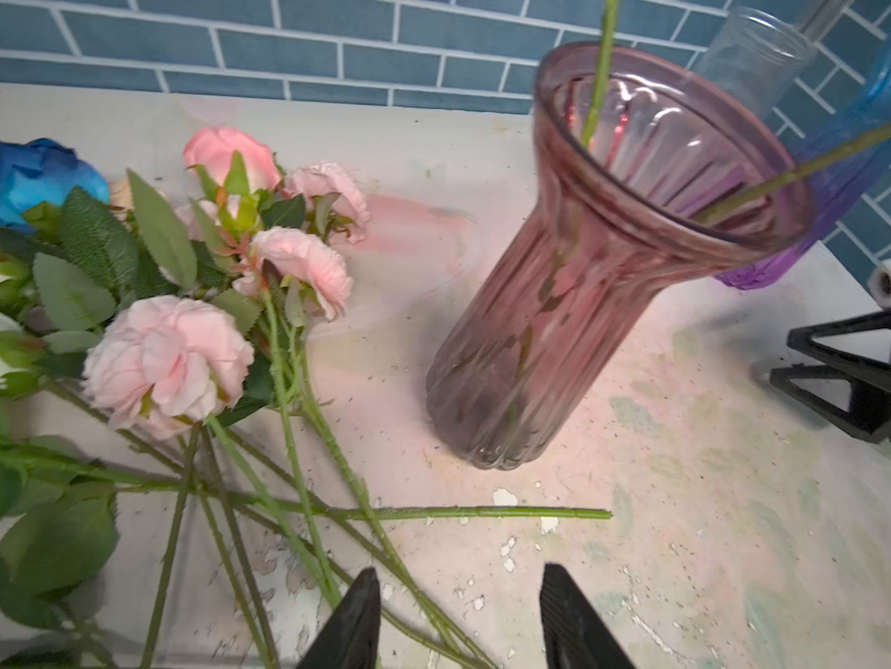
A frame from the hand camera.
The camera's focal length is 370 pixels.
Q: With the picture turned half a revolution, where would the gripper lie relative to the vase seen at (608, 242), right or left?
A: right
Q: If the gripper was sweeping rightward in the camera view to line up with the vase and stopped now, which describes its error, overshot or stopped short?
A: stopped short
